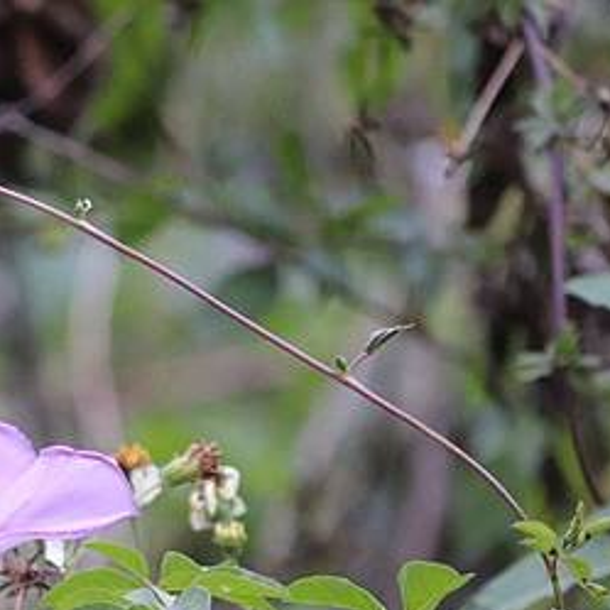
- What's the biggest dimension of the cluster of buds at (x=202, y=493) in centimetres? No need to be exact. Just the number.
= 3
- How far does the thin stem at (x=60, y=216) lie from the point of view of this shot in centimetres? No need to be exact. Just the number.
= 51
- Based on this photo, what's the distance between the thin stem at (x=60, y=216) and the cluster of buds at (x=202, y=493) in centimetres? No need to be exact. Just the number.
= 6
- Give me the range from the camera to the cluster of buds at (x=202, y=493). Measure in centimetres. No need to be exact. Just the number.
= 53
